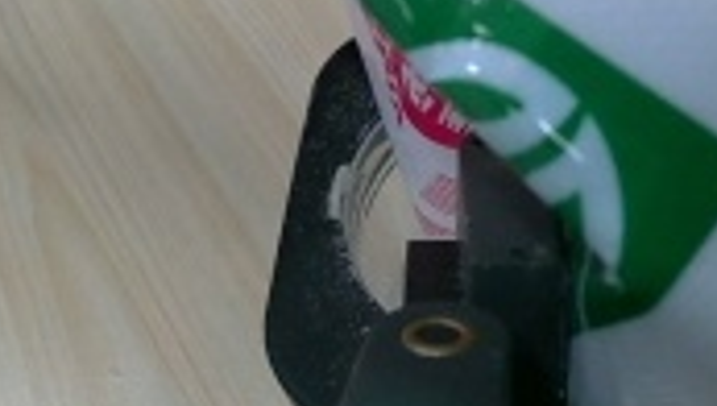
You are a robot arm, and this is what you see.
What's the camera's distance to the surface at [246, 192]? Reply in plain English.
It's 24.3cm away.
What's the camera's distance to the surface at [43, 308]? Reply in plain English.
It's 23.2cm away.
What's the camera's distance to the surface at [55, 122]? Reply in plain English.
It's 26.9cm away.
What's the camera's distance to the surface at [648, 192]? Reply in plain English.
It's 6.3cm away.
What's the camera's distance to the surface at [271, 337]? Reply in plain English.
It's 12.2cm away.
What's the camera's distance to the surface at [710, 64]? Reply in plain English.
It's 5.8cm away.
